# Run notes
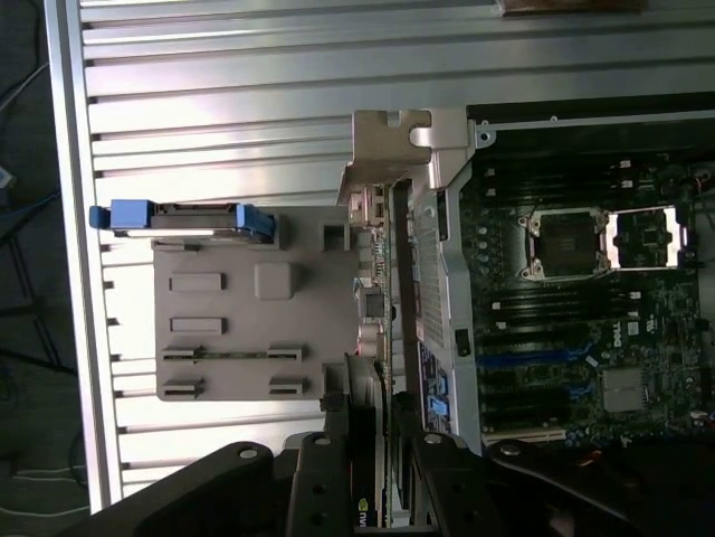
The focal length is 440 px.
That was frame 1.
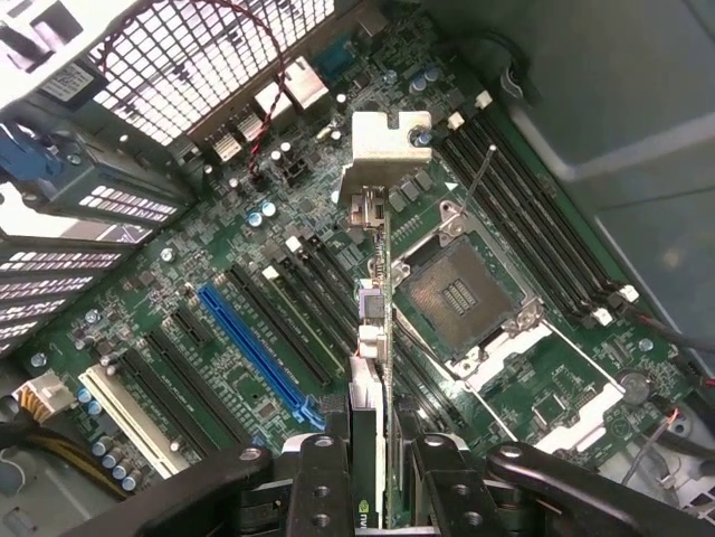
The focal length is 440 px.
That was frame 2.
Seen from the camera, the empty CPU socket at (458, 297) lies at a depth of 26.8 cm.
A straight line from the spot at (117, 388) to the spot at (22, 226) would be 13.2 cm long.
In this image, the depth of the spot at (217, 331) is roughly 26.5 cm.
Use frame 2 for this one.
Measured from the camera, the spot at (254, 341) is 25.9 cm away.
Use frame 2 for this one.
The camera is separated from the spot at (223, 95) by 22.2 cm.
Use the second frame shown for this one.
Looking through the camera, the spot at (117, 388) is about 25.8 cm away.
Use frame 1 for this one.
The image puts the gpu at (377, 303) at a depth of 15.4 cm.
